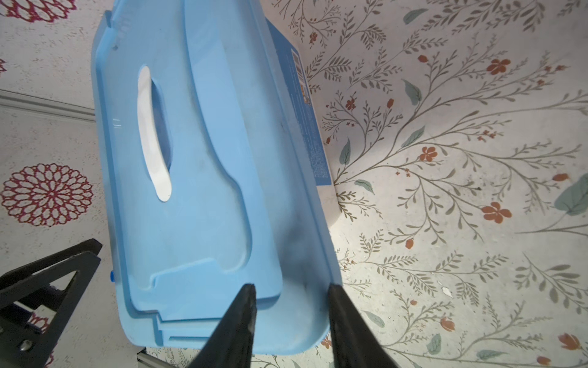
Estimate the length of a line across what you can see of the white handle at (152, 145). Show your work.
Actual span ≈ 11.0 cm
Opposite edges: (139, 75), (163, 201)
Span in pixels = sqrt((163 - 139)^2 + (201 - 75)^2) = 128 px
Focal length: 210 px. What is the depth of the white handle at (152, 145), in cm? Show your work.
Depth = focal length * actual span / span in pixels = 210 * 11.0 / 128 = 18.0 cm
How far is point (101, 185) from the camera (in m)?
0.681
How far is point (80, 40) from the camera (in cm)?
46.5
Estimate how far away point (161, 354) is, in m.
0.561
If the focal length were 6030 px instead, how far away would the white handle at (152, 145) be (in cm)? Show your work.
Depth = focal length * actual span / span in pixels = 6030 * 11.0 / 128 = 518.2 cm
